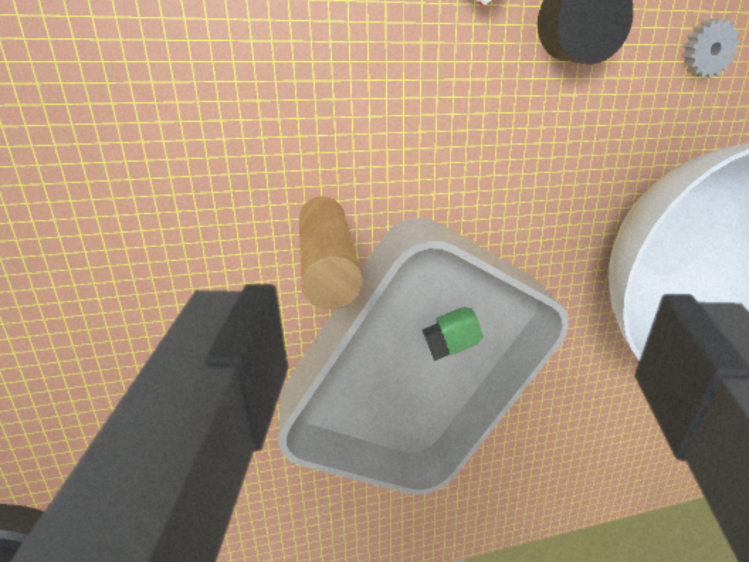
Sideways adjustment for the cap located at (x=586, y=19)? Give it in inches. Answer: right 3 inches
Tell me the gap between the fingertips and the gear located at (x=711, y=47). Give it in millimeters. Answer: around 308 millimeters
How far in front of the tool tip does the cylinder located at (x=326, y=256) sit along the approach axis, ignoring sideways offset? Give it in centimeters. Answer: around 10 centimeters
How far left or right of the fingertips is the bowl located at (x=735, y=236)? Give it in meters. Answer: right 0.23 meters
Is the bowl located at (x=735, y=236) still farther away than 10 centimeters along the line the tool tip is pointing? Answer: yes
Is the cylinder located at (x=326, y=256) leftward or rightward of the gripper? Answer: left
